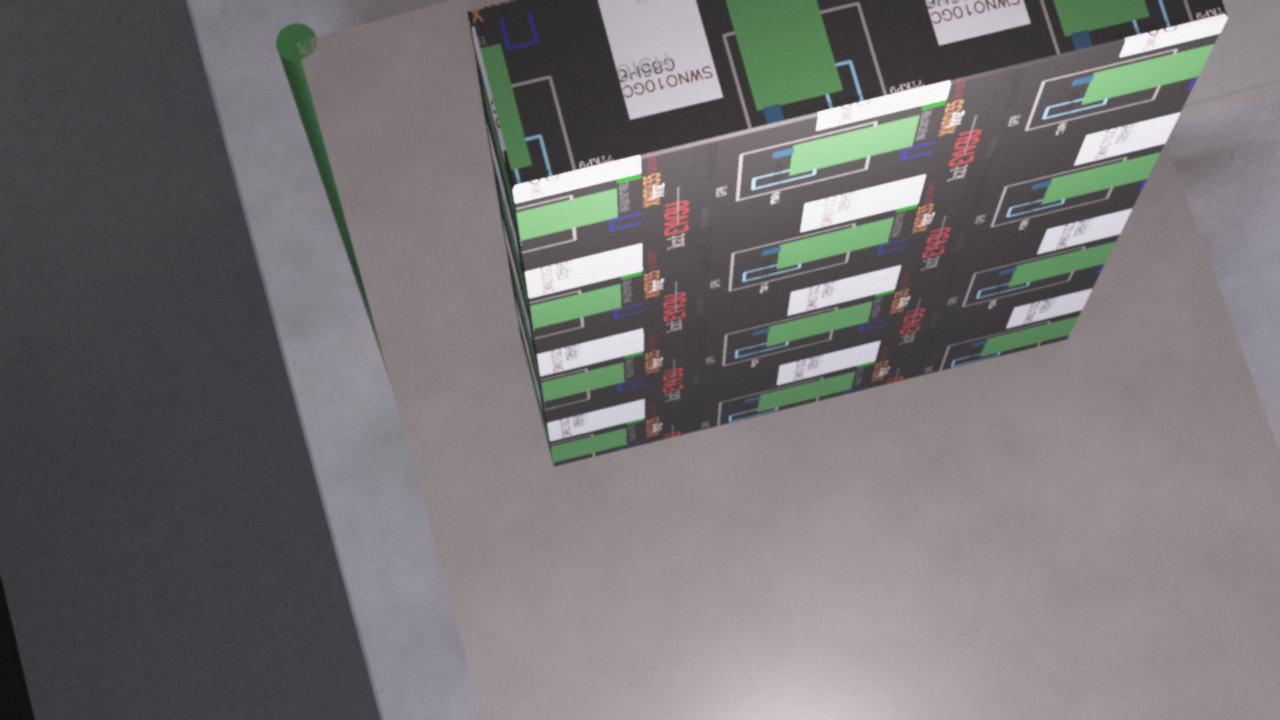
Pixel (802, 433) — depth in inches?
approximately 40.9 inches

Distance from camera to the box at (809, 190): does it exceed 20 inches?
yes

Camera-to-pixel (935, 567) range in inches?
approximately 40.4 inches

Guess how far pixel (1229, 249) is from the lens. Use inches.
approximately 62.7 inches

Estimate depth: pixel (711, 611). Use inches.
approximately 40.2 inches

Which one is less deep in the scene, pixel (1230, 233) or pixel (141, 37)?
pixel (1230, 233)

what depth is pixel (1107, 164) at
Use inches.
approximately 33.6 inches

